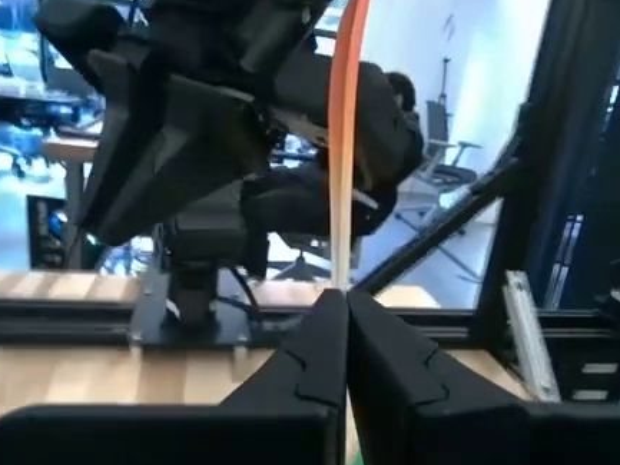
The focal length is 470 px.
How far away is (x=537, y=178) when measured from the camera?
1.698ft

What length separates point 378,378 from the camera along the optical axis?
74 mm

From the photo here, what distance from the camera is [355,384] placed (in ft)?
0.291

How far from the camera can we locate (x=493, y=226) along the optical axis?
21.51 inches

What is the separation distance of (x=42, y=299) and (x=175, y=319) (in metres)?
0.165

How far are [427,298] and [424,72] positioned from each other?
13.186 ft

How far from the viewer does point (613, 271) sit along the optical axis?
666mm

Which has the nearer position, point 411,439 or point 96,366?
point 411,439

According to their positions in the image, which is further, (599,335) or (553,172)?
(599,335)

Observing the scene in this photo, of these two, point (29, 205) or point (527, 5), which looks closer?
point (29, 205)

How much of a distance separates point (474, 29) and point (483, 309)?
13.317 ft

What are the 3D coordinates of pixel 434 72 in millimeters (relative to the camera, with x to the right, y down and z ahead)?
(1134, -1461, 4228)

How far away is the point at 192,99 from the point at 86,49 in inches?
3.03

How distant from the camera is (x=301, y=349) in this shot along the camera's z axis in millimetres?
73

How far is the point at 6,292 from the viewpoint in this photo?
1.828ft

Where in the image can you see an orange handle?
(340, 143)

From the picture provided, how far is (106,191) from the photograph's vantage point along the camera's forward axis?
207 mm

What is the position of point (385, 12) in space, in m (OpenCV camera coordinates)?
(0.728, -2.117, 4.444)
